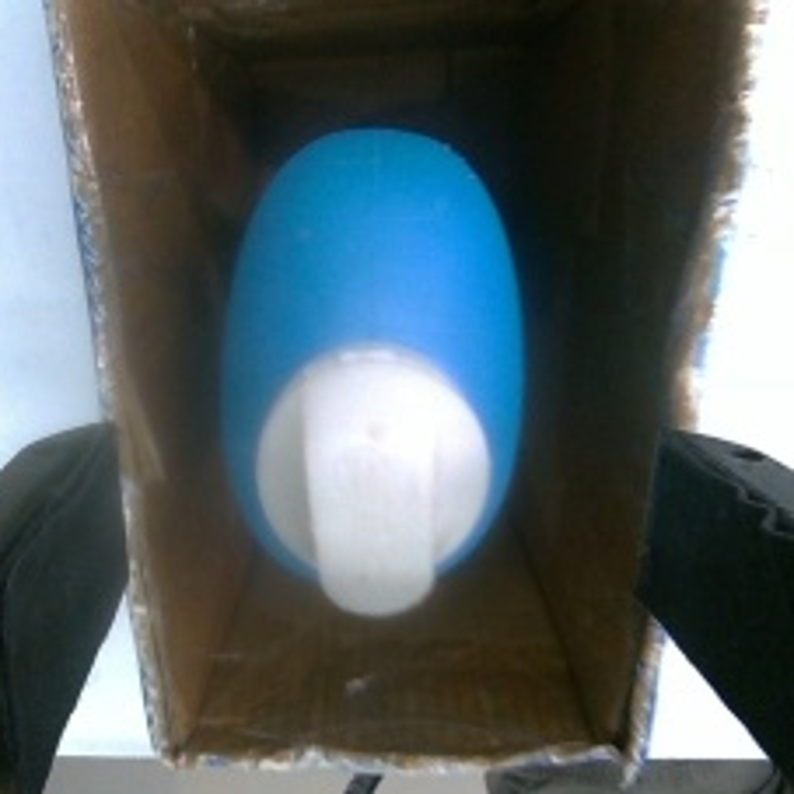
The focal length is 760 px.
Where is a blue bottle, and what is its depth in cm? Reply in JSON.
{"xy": [372, 355], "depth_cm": 10.5}
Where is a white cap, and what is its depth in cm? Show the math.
Pixel: (372, 445)
Endpoints: (287, 387), (453, 553)
Size in the image = √((453 − 287)² + (553 − 387)²) = 235 px
Physical size ≈ 3.2 cm
Depth = focal length × physical size ÷ size in the image = 760 × 3.2 ÷ 235 = 10.3 cm
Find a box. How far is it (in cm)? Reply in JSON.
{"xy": [578, 96], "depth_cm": 17.8}
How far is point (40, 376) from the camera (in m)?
0.316
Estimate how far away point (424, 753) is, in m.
0.158
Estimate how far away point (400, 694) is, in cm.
17.5
